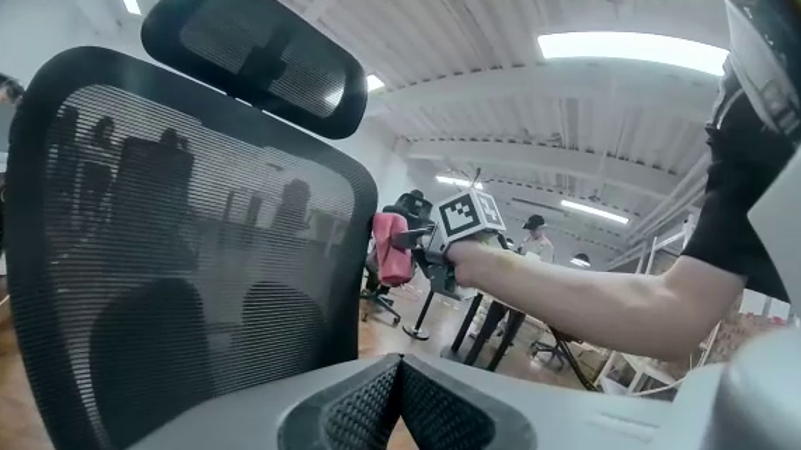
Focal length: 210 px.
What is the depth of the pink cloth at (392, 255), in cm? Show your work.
Actual span ~ 13.9 cm
Edges: (388, 213), (396, 285)
Apparent span = sqrt((396 - 388)**2 + (285 - 213)**2) = 72 px
Depth = focal length * actual span / apparent span = 210 * 13.9 / 72 = 40.5 cm
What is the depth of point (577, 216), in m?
3.944
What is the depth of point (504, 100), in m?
2.169
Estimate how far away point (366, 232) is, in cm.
39.3
